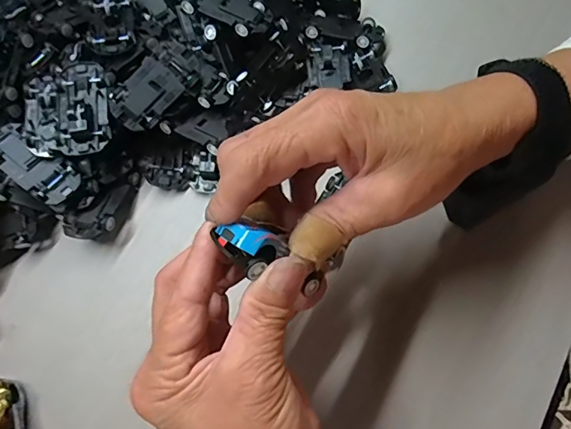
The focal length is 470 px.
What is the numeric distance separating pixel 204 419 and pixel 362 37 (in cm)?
26.7

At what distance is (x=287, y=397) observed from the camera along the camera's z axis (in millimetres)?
201

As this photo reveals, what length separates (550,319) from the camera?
0.968 feet

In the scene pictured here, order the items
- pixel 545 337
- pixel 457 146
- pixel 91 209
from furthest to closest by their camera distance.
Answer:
pixel 91 209 > pixel 545 337 > pixel 457 146

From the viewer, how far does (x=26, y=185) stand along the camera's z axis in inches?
12.17

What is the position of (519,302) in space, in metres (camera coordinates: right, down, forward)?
(0.157, 0.059, 0.301)

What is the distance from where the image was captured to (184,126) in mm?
325

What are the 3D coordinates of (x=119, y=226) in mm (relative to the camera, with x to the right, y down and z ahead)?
(-114, 7, 338)

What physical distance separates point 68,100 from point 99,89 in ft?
0.064

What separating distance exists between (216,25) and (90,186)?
0.444 ft

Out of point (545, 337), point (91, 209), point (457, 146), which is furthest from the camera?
point (91, 209)

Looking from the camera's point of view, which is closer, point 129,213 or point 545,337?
point 545,337

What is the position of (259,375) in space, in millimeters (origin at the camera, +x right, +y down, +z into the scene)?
(-10, 64, 194)

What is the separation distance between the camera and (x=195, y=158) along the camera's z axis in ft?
1.099

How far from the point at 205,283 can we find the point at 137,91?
0.164 meters

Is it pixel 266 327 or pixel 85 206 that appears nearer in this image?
pixel 266 327

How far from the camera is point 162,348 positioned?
0.204 meters

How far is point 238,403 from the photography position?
0.192 meters

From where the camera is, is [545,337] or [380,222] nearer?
[380,222]

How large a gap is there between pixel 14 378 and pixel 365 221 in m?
0.254

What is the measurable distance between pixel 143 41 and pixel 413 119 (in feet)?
0.739

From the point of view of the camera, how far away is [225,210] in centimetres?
19.5

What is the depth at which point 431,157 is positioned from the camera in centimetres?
19.0
